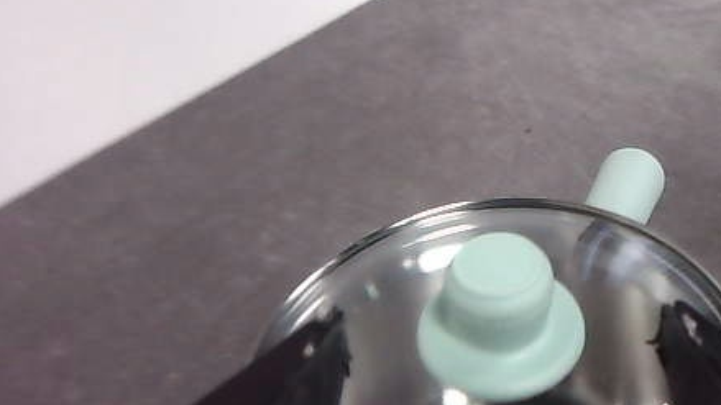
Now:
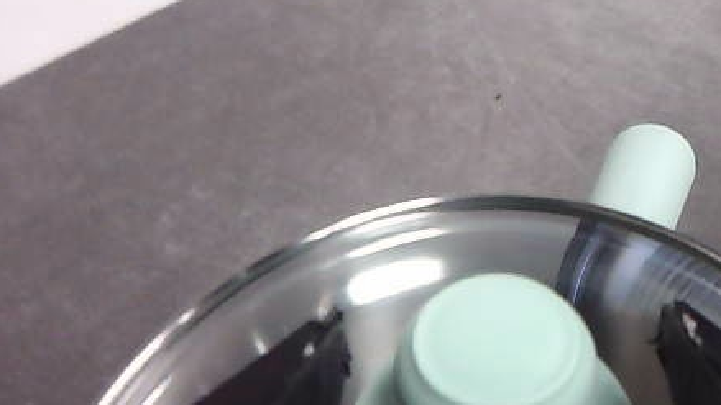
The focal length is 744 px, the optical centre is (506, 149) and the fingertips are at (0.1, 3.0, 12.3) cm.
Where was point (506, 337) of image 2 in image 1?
[503, 262]
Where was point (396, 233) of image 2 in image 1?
[447, 226]
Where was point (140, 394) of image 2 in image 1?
[304, 304]
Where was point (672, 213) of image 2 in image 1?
[643, 213]
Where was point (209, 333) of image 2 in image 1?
[341, 278]
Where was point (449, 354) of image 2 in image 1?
[471, 270]
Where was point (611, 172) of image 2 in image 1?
[600, 184]
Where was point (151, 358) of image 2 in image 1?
[308, 287]
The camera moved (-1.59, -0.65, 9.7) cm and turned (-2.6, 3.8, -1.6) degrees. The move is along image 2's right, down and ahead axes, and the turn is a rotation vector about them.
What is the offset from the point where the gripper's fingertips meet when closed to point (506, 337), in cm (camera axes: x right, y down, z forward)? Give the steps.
In image 1: (503, 262)
Lens distortion: small
Without the rotation = (503, 262) rotated by (2.6, -3.8, 1.6) degrees = (451, 227)
Parallax in y = 227 − 337 = -110 px
Pixels from centre = 227 − 149 = 78 px
Depth = (focal length × move down − pixels from centre × move ahead) ÷ parallax = (744 × (-0.65) − 78 × 9.7) ÷ (-110) = (-483.6 − 756.6) ÷ (-110) = -1240.2 ÷ (-110) = 11.3 cm
Right of the camera = (x − centre x) × depth ÷ focal length = (506 − 506) × 11.3 ÷ 744 = 0.0 cm
Down from the camera = (y − centre y) × depth ÷ focal length = (337 − 149) × 11.3 ÷ 744 = 2.9 cm
Offset = (right, down, depth) − fingertips = (0.0, 2.9, 11.3) − (0.1, 3.0, 12.3) = (-0.1, -0.1, -1.0) cm
Between the fingers? yes
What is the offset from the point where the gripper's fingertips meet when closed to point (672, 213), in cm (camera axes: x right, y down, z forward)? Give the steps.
In image 1: (643, 213)
Lens distortion: small
Without the rotation = (643, 213) rotated by (2.6, -3.8, 1.6) degrees = (591, 182)
Parallax in x = 591 − 672 = -81 px
Pixels from centre = 591 − 506 = 85 px
Depth = (focal length × move right − pixels from centre × move ahead) ÷ parallax = (744 × (-1.59) − 85 × 9.7) ÷ (-81) = (-1182.96 − 824.5) ÷ (-81) = -2007.46 ÷ (-81) = 24.8 cm
Right of the camera = (x − centre x) × depth ÷ focal length = (672 − 506) × 24.8 ÷ 744 = 5.5 cm
Down from the camera = (y − centre y) × depth ÷ focal length = (213 − 149) × 24.8 ÷ 744 = 2.1 cm
Offset = (right, down, depth) − fingertips = (5.5, 2.1, 24.8) − (0.1, 3.0, 12.3) = (5.4, -0.9, 12.5) cm
Between the fingers? no
